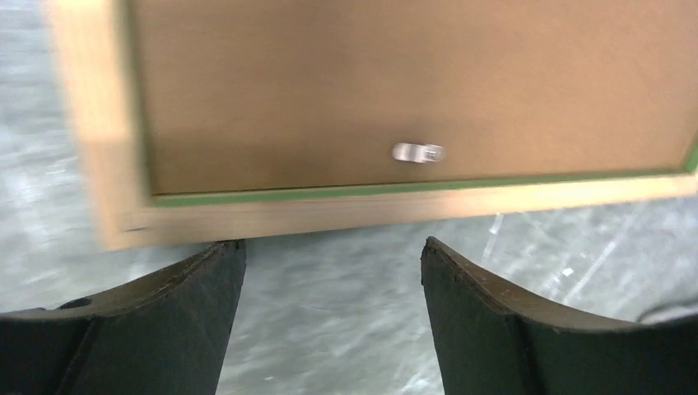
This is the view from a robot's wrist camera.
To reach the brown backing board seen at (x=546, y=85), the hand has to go right.
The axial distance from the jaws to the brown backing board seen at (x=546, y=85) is 6.3 centimeters.
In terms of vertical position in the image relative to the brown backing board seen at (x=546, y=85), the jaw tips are further down.
